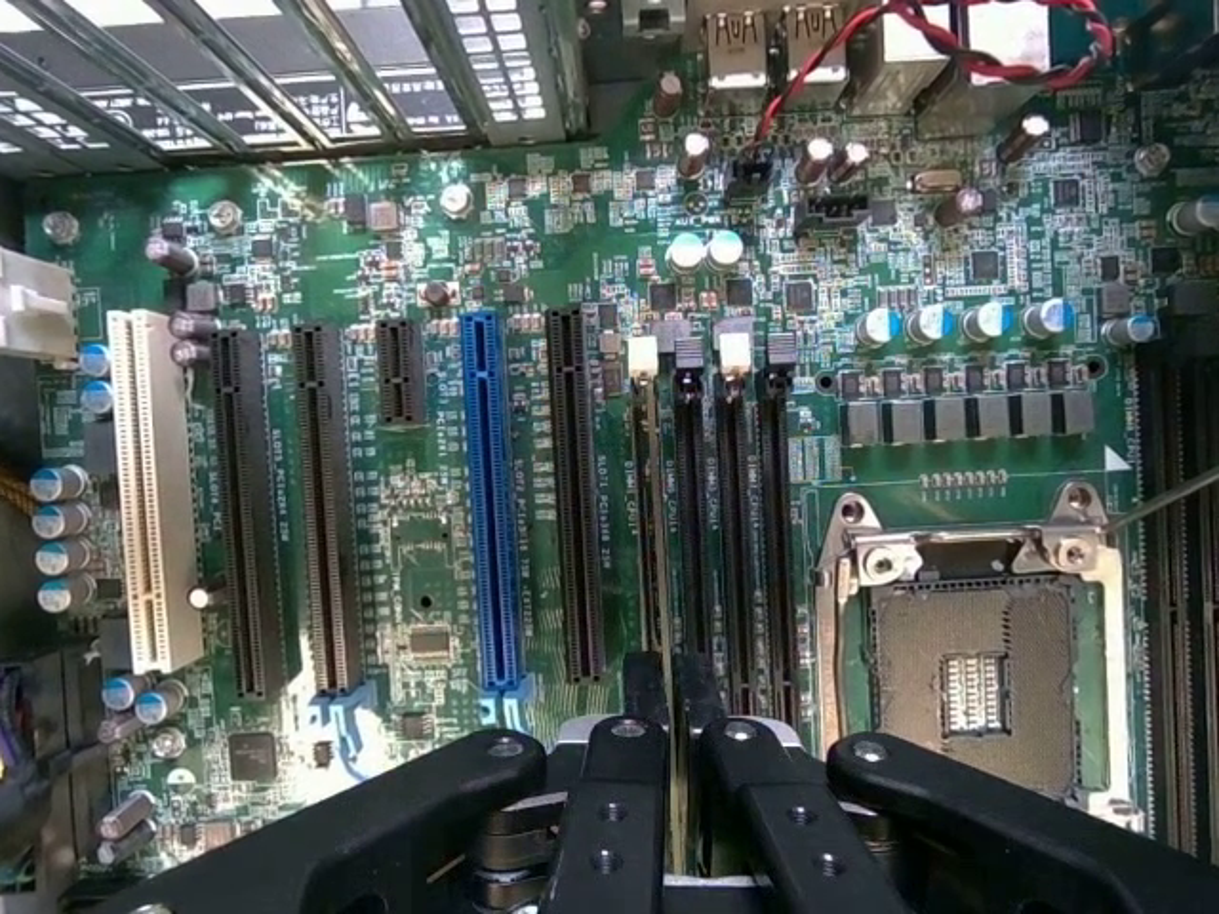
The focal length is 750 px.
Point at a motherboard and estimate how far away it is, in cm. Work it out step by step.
Position in the image: (439, 433)
Endpoints: (89, 479), (1138, 435)
Span in pixels = √((1138 - 89)² + (479 - 435)²) = 1050 px
Real span ≈ 26.5 cm
Distance from the camera = focal length × real span / span in pixels = 750 × 26.5 / 1050 = 18.9 cm
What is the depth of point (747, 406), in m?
0.185
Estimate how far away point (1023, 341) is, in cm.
18.5
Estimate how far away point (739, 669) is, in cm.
18.6
